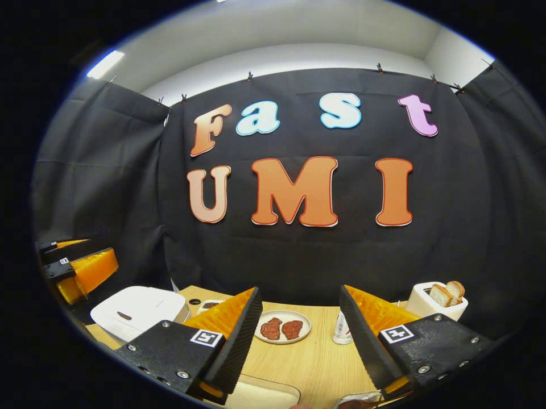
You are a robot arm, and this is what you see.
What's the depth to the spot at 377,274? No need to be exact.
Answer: 64 cm
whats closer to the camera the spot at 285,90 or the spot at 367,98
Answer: the spot at 367,98
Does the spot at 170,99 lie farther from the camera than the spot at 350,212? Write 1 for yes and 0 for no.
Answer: 1
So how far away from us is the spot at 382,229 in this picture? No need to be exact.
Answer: 64 cm
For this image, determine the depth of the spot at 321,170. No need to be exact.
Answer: 72 cm
